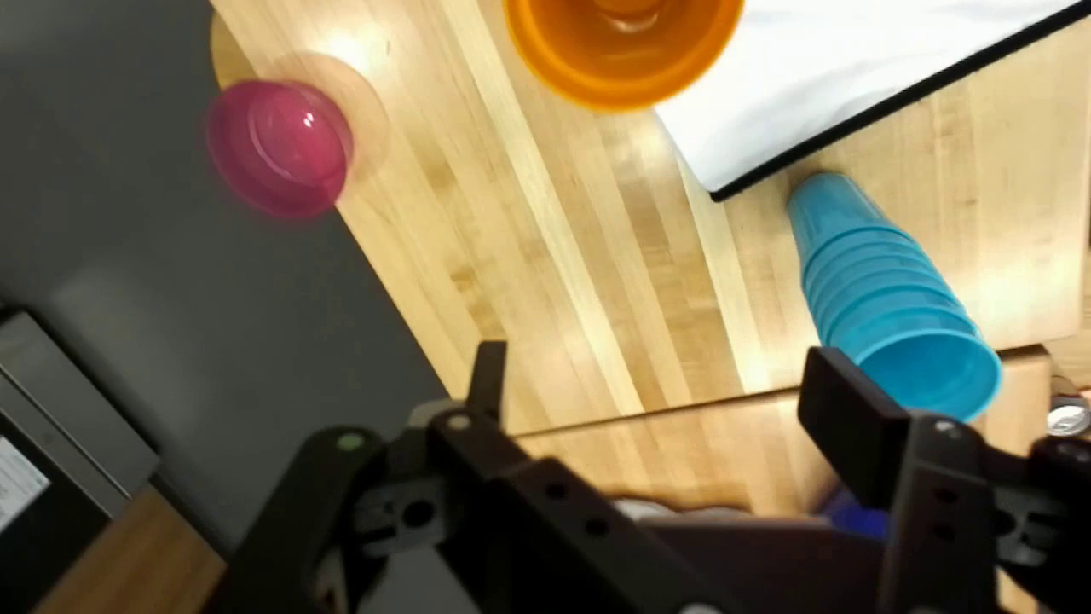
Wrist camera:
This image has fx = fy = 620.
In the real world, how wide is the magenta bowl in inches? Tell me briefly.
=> About 4.5 in across.
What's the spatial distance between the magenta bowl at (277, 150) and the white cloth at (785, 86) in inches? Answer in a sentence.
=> That's roughly 16.5 in.
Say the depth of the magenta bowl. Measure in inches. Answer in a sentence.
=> That's 21.4 in.
